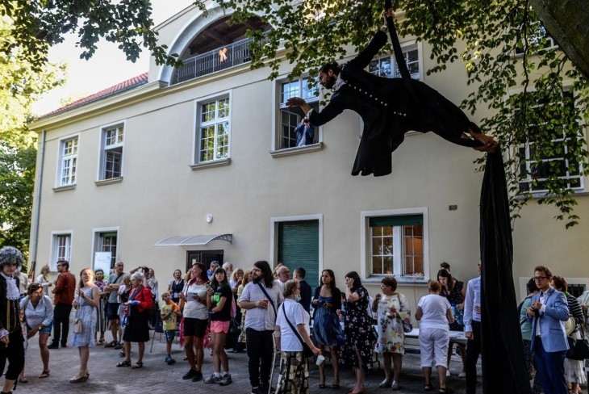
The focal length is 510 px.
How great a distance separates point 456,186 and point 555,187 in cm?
349

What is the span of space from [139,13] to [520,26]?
599cm

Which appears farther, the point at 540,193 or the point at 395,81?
the point at 540,193

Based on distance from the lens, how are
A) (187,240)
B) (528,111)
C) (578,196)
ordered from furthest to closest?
(187,240) → (578,196) → (528,111)

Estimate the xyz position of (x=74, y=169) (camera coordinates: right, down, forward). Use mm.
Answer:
(-8729, -1102, 20395)

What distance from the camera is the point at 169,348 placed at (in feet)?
32.5

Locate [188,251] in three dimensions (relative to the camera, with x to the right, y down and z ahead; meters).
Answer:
(-3.25, 1.67, 15.72)

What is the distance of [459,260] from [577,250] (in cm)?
218

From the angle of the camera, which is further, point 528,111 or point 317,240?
point 317,240

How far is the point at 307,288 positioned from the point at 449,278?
8.84ft

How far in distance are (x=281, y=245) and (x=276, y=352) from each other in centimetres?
663

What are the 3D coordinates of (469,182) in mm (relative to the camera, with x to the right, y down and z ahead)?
(3677, -294, 10803)

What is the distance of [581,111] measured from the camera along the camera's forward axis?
740 cm

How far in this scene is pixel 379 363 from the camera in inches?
362

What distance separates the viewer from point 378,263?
12.1 metres

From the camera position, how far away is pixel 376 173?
398 centimetres

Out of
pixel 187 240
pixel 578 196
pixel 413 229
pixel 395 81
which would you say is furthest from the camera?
pixel 187 240

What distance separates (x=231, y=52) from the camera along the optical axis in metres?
16.0

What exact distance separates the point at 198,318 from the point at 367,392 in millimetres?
2864

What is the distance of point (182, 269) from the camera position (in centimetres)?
1575

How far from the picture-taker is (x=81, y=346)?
807 cm

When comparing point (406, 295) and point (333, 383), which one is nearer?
point (333, 383)

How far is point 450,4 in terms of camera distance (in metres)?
7.54
